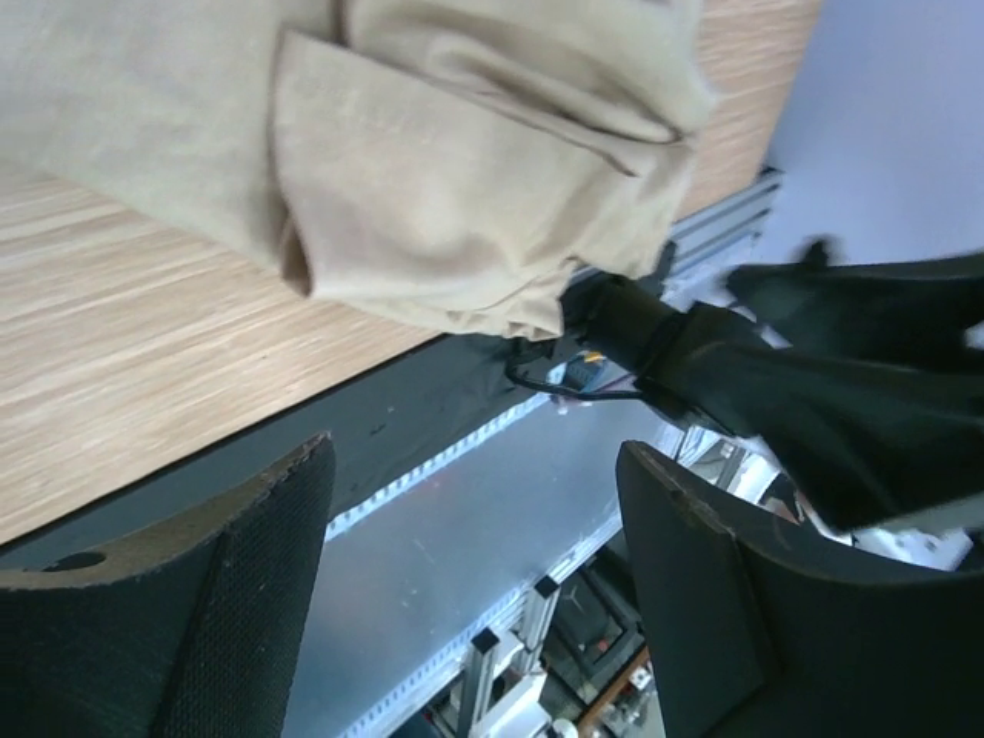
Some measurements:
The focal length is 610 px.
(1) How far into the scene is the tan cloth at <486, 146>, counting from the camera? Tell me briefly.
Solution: Somewhere near 26.7cm.
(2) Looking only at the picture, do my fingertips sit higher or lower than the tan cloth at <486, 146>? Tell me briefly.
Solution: In the picture, the fingertips appear lower than the tan cloth at <486, 146>.
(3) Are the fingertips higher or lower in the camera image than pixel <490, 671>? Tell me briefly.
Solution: In the camera image, the fingertips appear higher than pixel <490, 671>.
